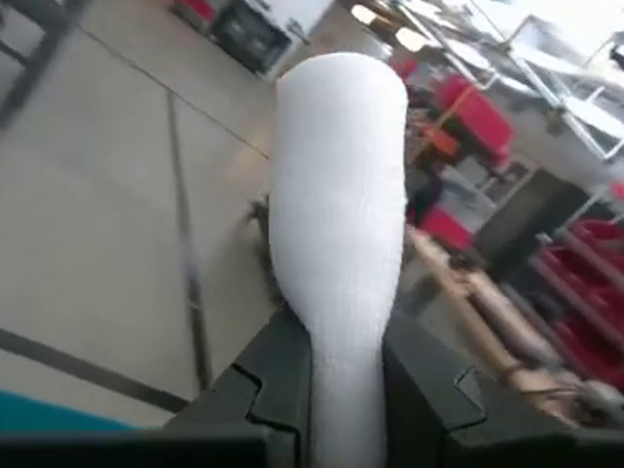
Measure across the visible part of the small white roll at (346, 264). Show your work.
True span ≈ 2.3 cm
Endpoints: (272, 262), (398, 267)
Span in pixels = √((398 - 272)² + (267 - 262)²) = 126 px
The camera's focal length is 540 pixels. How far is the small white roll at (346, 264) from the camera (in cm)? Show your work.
Depth = focal length · true span / span in pixels = 540 · 2.3 / 126 = 9.9 cm
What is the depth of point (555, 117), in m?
4.691
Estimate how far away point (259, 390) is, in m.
0.067
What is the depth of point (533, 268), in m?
4.193
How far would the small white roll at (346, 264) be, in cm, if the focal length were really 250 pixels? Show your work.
Depth = focal length · true span / span in pixels = 250 · 2.3 / 126 = 4.6 cm
